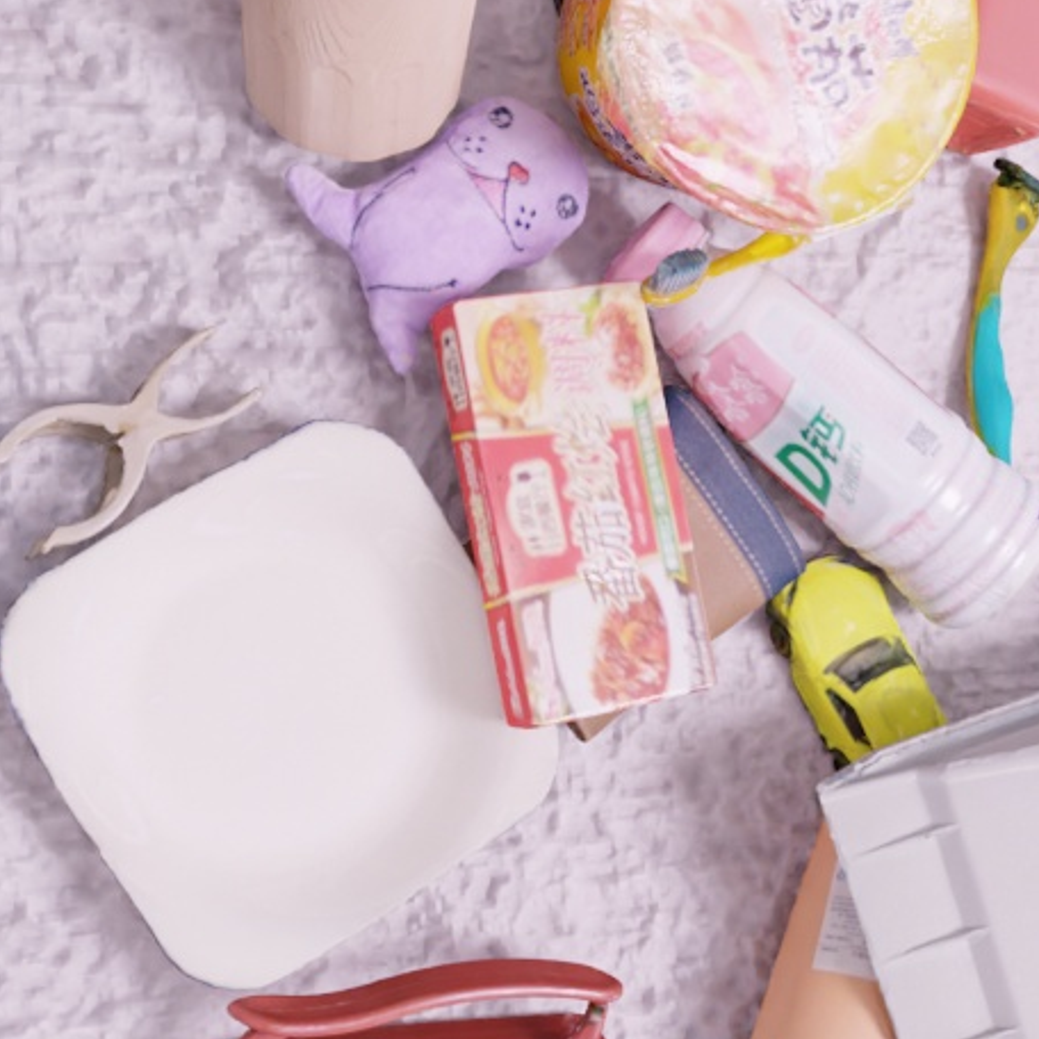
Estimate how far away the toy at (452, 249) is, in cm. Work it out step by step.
Endpoints: (354, 276), (577, 145)
Actual span ≈ 9.5 cm
Span in the image = √((577 − 354)² + (276 − 145)²) = 259 px
Focal length ≈ 2090 px
Distance from the camera = focal length × actual span ÷ span in the image = 2090 × 9.5 ÷ 259 = 76.7 cm
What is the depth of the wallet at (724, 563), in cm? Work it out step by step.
Endpoints: (686, 389), (584, 740)
Actual span ≈ 13.8 cm
Span in the image = √((686 − 584)² + (740 − 389)²) = 366 px
Distance from the camera = focal length × actual span ÷ span in the image = 2090 × 13.8 ÷ 366 = 78.8 cm
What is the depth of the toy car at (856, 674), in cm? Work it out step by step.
Endpoints: (805, 564), (889, 746)
Actual span ≈ 7.9 cm
Span in the image = √((889 − 805)² + (746 − 564)²) = 200 px
Distance from the camera = focal length × actual span ÷ span in the image = 2090 × 7.9 ÷ 200 = 82.6 cm
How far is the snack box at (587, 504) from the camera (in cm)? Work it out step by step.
Endpoints: (533, 291), (612, 714)
Actual span ≈ 15.4 cm
Span in the image = √((612 − 533)² + (714 − 291)²) = 430 px
Distance from the camera = focal length × actual span ÷ span in the image = 2090 × 15.4 ÷ 430 = 74.9 cm
